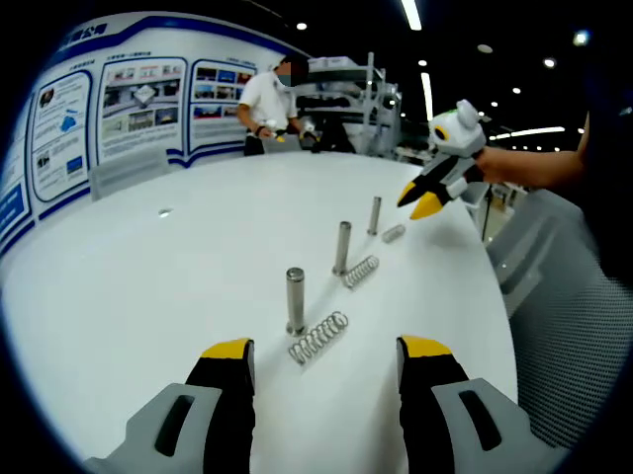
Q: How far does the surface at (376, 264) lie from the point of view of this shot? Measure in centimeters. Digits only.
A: 23.7
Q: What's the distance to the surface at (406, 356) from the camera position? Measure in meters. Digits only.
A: 0.083
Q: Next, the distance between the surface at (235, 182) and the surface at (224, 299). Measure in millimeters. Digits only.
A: 486
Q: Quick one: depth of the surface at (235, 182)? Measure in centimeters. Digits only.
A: 57.1
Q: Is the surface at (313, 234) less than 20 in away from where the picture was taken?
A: yes
